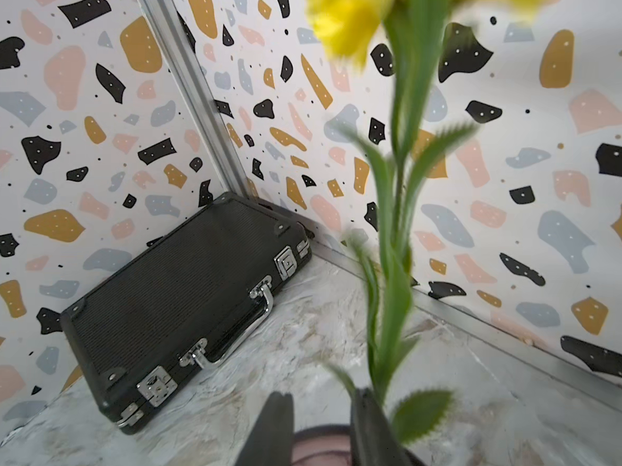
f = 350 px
quick q: the point at 275,197 farther from cam than the point at 62,424? Write 1 for yes and 0 for no.
Answer:
1
quick q: the point at 359,459 farther from cam than the flat black case located at 179,297? Write 1 for yes and 0 for no.
Answer:
0
quick q: the point at 278,314 farther from cam than the point at 510,429? Write 1 for yes and 0 for no.
Answer:
1
quick q: the point at 99,75 farther from cam than the point at 283,411? Write 1 for yes and 0 for no.
Answer:
1
How far is the point at 275,197 away from the point at 510,429? No need to be exact.
Answer:
Around 42 cm.
